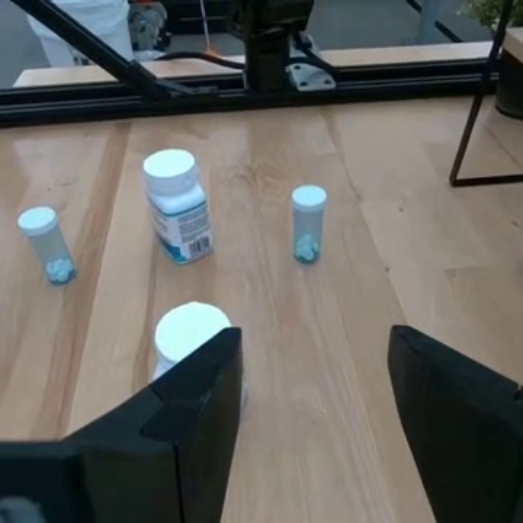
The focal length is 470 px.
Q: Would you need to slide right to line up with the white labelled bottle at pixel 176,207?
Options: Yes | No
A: No
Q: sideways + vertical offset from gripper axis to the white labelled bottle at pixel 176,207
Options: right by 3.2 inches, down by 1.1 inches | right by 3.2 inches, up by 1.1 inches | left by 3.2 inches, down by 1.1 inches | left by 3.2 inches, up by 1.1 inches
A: left by 3.2 inches, down by 1.1 inches
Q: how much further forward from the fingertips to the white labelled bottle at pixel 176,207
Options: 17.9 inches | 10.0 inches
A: 10.0 inches
